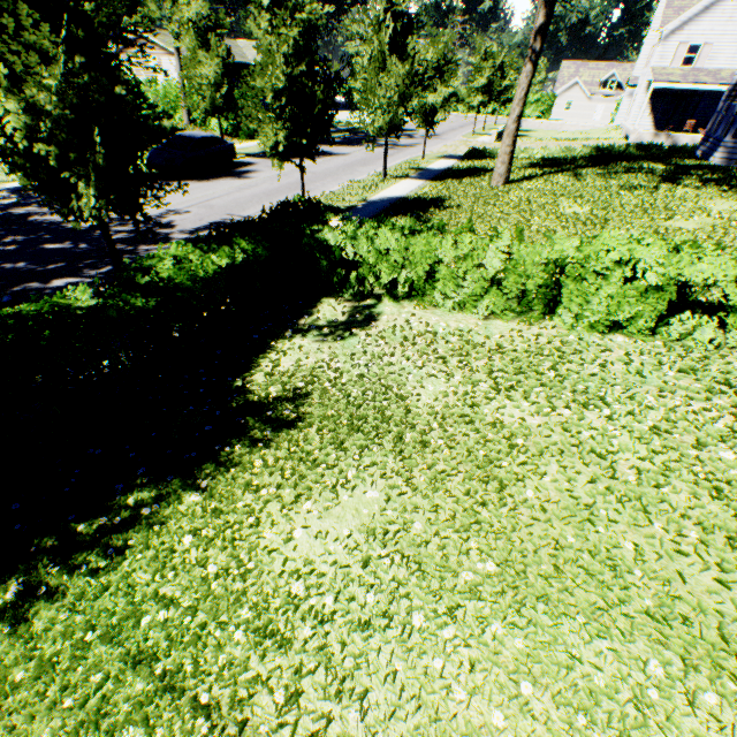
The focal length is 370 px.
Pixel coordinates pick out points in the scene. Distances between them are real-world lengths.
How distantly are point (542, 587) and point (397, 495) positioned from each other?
5.28 feet

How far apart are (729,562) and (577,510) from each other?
3.97 ft

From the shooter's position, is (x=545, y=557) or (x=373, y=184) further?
(x=373, y=184)

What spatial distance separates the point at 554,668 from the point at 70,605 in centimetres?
432

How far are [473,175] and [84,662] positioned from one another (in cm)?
2353

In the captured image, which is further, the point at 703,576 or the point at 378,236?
the point at 378,236

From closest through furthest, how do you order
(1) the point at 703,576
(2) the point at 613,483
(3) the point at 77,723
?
(3) the point at 77,723, (1) the point at 703,576, (2) the point at 613,483

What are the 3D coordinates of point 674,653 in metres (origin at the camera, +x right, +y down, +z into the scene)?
(2.35, 2.19, 2.84)

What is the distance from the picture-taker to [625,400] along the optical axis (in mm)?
5246

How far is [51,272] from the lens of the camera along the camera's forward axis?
966cm

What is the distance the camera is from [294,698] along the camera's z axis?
2.74 meters

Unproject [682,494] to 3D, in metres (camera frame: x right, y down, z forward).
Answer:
(3.36, 1.35, 3.95)

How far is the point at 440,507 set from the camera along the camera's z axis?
13.2 ft

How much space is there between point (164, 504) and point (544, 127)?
58440mm

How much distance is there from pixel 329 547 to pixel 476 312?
5306mm

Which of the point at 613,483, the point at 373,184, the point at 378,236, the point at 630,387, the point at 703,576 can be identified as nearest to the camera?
the point at 703,576

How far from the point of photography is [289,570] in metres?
3.58

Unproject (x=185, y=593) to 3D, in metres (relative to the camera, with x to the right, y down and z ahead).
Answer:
(-1.72, 2.12, 3.47)

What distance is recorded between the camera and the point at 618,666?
109 inches

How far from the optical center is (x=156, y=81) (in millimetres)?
30594

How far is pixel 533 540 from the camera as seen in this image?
363 cm

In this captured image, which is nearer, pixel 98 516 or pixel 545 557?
pixel 545 557

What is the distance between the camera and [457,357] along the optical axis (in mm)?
6371
